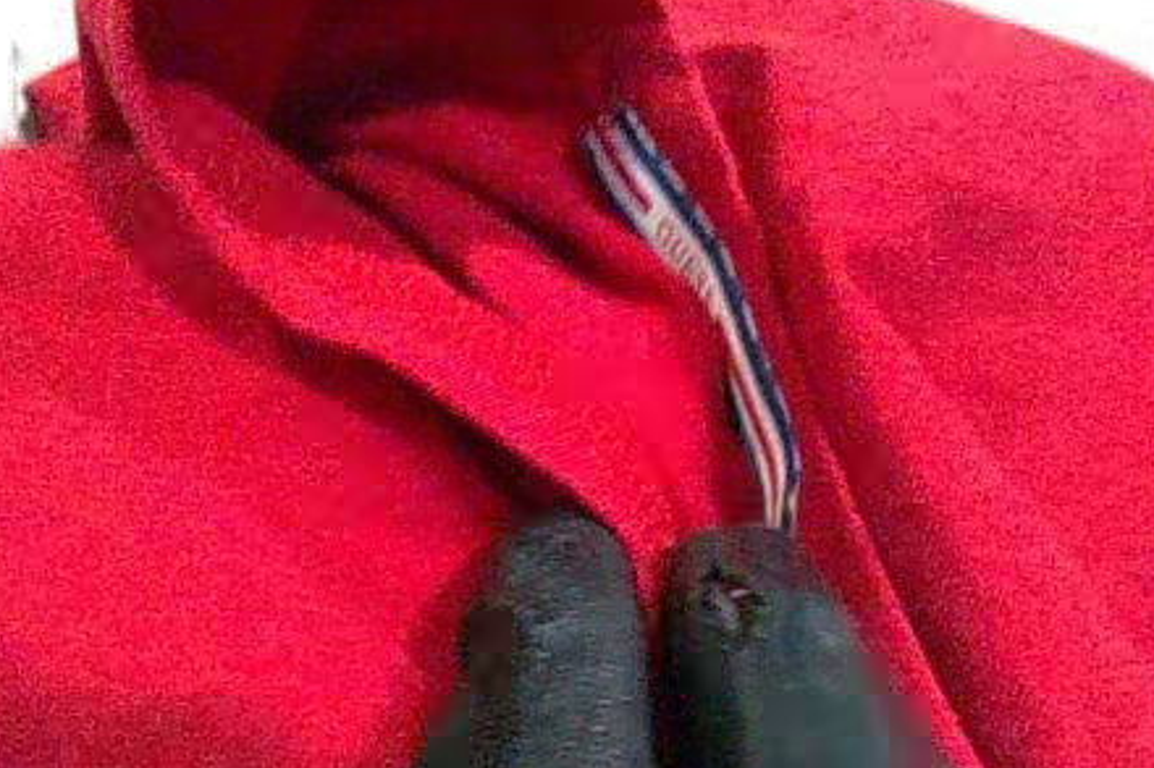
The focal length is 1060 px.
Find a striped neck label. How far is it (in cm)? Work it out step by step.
Location: (698, 279)
Opposite edges: (614, 110), (799, 498)
Size in pixels = √((799 − 614)² + (498 − 110)²) = 430 px
Actual size ≈ 4.9 cm
Distance = focal length × actual size / size in pixels = 1060 × 4.9 / 430 = 12.1 cm
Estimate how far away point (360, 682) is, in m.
0.087
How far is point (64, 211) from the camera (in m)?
0.110
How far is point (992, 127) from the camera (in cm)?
13.2
